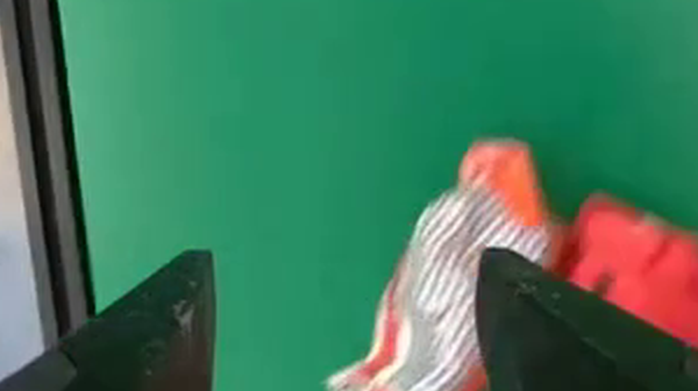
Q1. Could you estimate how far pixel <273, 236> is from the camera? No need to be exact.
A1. approximately 8 in

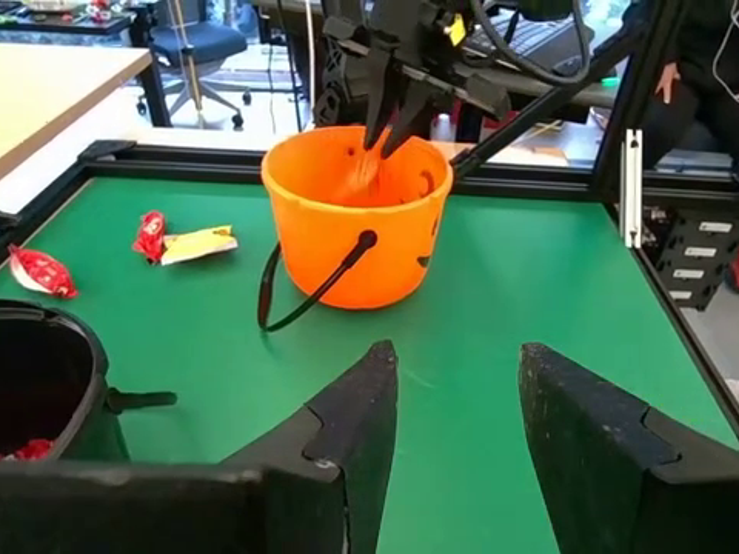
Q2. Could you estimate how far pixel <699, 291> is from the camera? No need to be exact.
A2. approximately 30 in

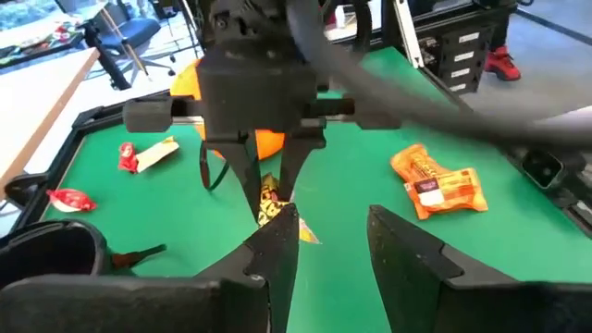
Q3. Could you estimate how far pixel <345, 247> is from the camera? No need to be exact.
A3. approximately 14 in

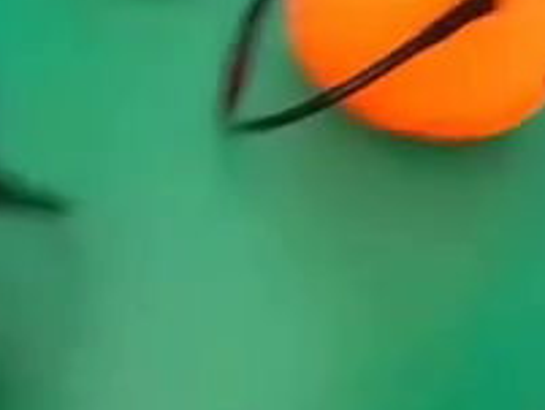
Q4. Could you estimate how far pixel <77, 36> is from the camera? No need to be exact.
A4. approximately 19 in

